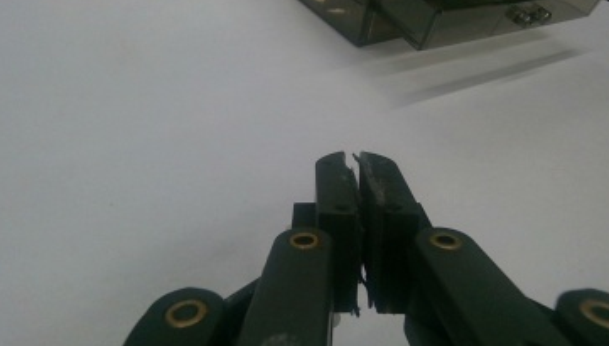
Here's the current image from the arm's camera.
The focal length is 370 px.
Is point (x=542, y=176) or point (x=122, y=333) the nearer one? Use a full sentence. In this photo, of point (x=542, y=176) and point (x=122, y=333), the one closer to the camera is point (x=122, y=333).
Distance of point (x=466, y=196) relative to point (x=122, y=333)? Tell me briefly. The estimated distance from point (x=466, y=196) to point (x=122, y=333) is 18.9 centimetres.
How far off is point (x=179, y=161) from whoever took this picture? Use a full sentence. In this image, the depth of point (x=179, y=161) is roughly 21.2 centimetres.
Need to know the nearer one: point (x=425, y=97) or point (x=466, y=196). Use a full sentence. Of point (x=425, y=97) and point (x=466, y=196), the shallower in depth is point (x=466, y=196).
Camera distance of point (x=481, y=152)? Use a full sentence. Relative to the camera, point (x=481, y=152) sits at a depth of 24.3 centimetres.
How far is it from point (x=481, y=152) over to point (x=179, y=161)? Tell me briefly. Between point (x=481, y=152) and point (x=179, y=161), the distance is 19.4 centimetres.
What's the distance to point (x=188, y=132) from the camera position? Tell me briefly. The depth of point (x=188, y=132) is 22.9 centimetres.
